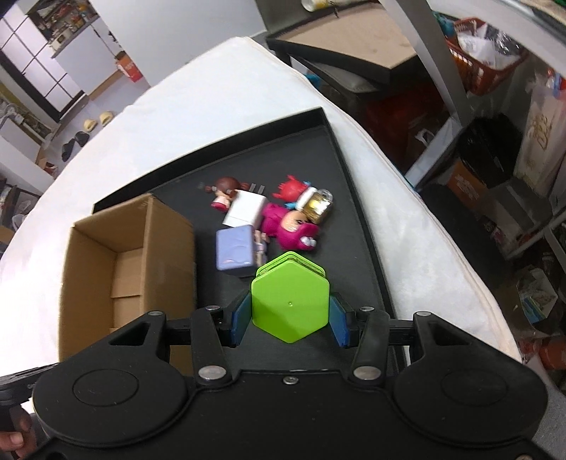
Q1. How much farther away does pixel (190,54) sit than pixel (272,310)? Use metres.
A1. 1.110 meters

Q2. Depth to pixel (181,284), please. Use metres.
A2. 0.257 meters

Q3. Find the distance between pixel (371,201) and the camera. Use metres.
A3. 0.276 meters

